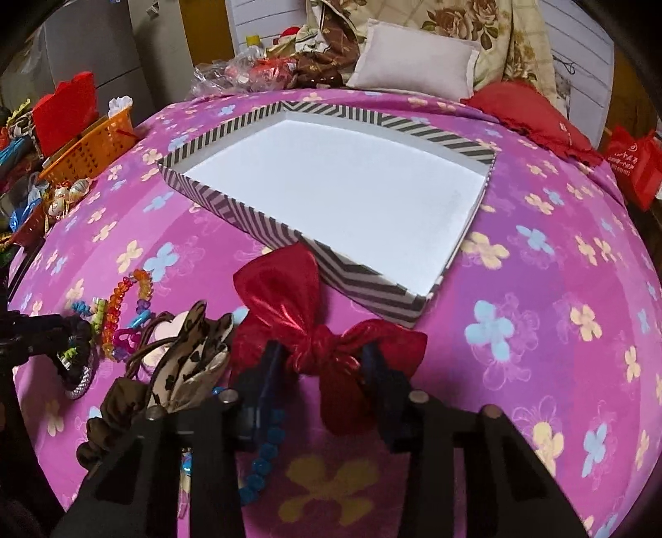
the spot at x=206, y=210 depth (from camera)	22.0 cm
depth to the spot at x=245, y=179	24.3 cm
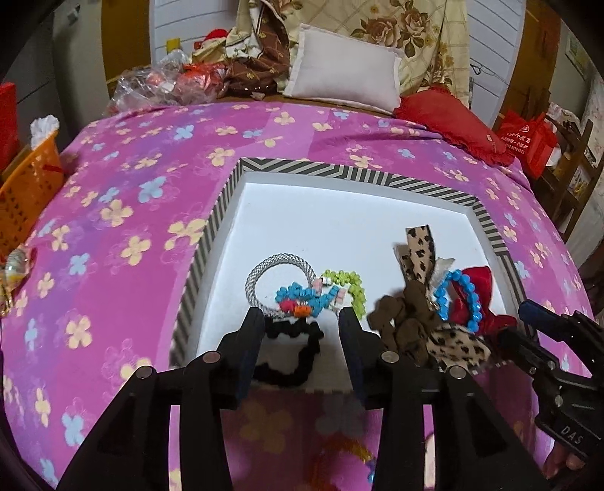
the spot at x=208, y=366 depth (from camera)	7.0 cm
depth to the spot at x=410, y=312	15.6 cm
